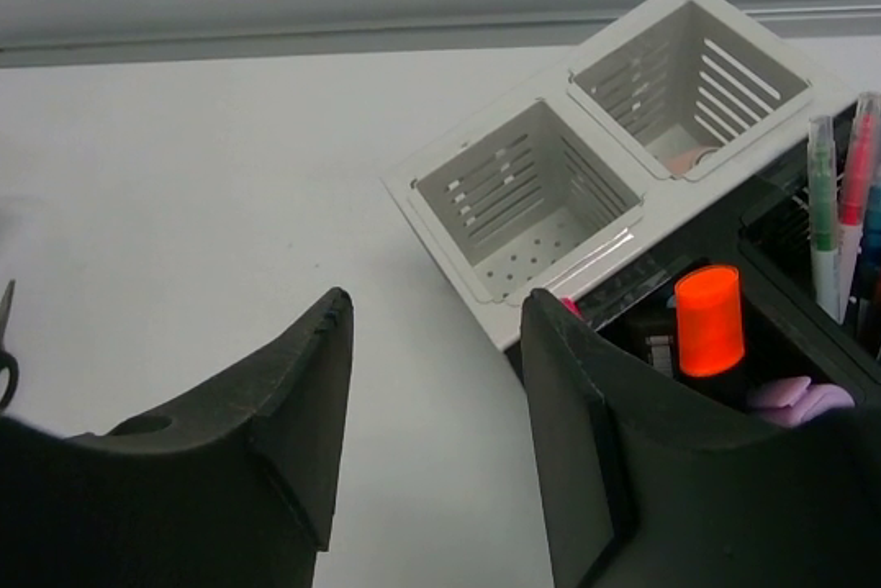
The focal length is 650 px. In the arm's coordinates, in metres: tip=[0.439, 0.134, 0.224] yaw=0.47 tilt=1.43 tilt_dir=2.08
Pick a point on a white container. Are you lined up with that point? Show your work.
White container: at (547, 190)
Going straight down, the gripper lands at: (558, 485)
Offset right in the image ~ 0.017 m
Offset up in the image ~ 0.147 m
Image right, in the arm's axes = (cos(yaw), sin(yaw)) = (cos(0.47), sin(0.47)) = (0.892, 0.453)
Image up, in the arm's axes = (-sin(yaw), cos(yaw)) = (-0.453, 0.892)
Move = offset right * image right + offset up * image up = 0.017 * (0.892, 0.453) + 0.147 * (-0.453, 0.892) = (-0.051, 0.139) m
Goal = tip + move = (0.439, 0.134) + (-0.051, 0.139) = (0.388, 0.273) m
Length of the move = sqrt((-0.051)**2 + 0.139**2) = 0.148 m
Lined up (within 0.02 m)? 0.148 >= 0.02, so no
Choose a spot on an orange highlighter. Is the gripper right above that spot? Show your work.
Orange highlighter: at (708, 297)
Going straight down, the gripper lands at: (558, 485)
Offset right in the image ~ 0.072 m
Offset up in the image ~ 0.030 m
Image right, in the arm's axes = (cos(yaw), sin(yaw)) = (cos(0.47), sin(0.47)) = (0.892, 0.453)
Image up, in the arm's axes = (-sin(yaw), cos(yaw)) = (-0.453, 0.892)
Move = offset right * image right + offset up * image up = 0.072 * (0.892, 0.453) + 0.030 * (-0.453, 0.892) = (0.051, 0.059) m
Goal = tip + move = (0.439, 0.134) + (0.051, 0.059) = (0.490, 0.193) m
Length of the move = sqrt(0.051**2 + 0.059**2) = 0.078 m
Lined up (within 0.02 m)? 0.078 >= 0.02, so no
